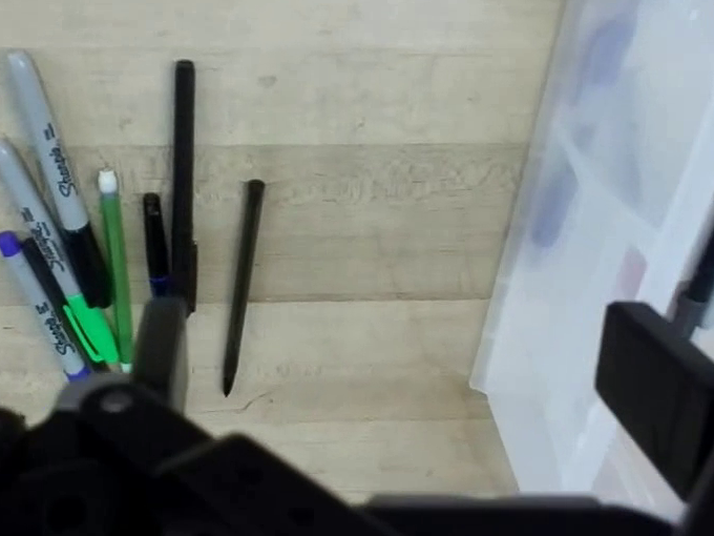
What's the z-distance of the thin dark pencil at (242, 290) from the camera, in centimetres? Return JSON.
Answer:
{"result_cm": 39.1}
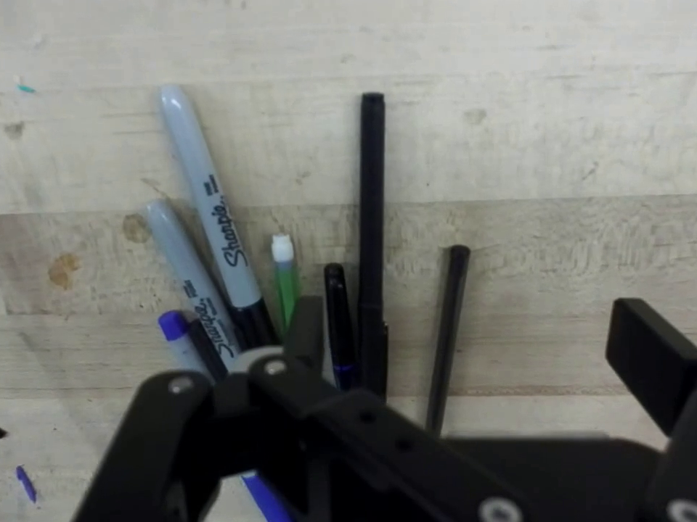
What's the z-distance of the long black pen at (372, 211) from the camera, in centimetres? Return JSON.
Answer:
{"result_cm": 19.8}
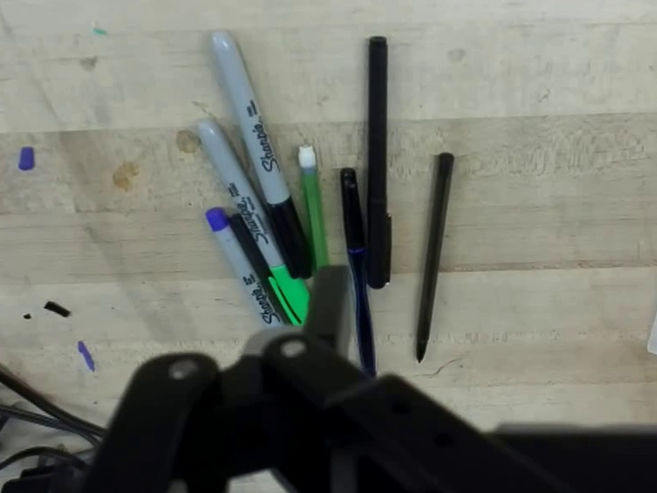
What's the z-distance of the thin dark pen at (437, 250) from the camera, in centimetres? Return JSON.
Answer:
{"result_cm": 33.3}
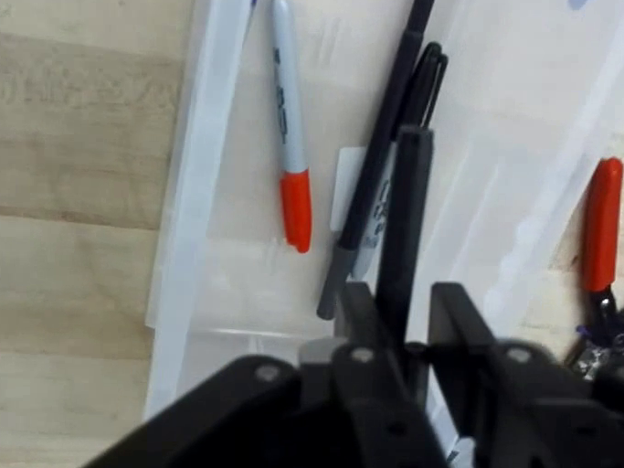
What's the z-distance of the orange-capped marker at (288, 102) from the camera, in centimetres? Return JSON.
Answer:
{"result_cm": 32.7}
